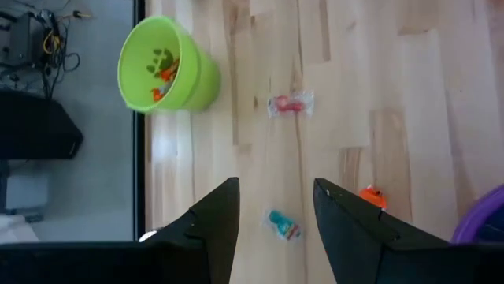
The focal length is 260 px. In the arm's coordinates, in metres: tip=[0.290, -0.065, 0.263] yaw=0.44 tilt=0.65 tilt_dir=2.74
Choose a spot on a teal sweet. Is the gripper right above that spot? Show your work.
Teal sweet: pixel (284, 225)
Where the gripper would land: (353, 179)
Error right in the picture ≈ -0.101 m
Error up in the picture ≈ -0.069 m
Picture right, in the arm's axes = (cos(yaw), sin(yaw)) = (cos(0.44), sin(0.44)) = (0.905, 0.426)
Picture up, in the arm's axes = (-sin(yaw), cos(yaw)) = (-0.426, 0.905)
Move = error right × picture right + error up × picture up = -0.101 × (0.905, 0.426) + (-0.069) × (-0.426, 0.905) = (-0.062, -0.105) m
Target = tip + move = (0.290, -0.065) + (-0.062, -0.105) = (0.228, -0.170) m
Distance to move = √((-0.062)² + (-0.105)²) = 0.122 m
Lined up (within 0.02 m)? 0.122 ≥ 0.02, so no
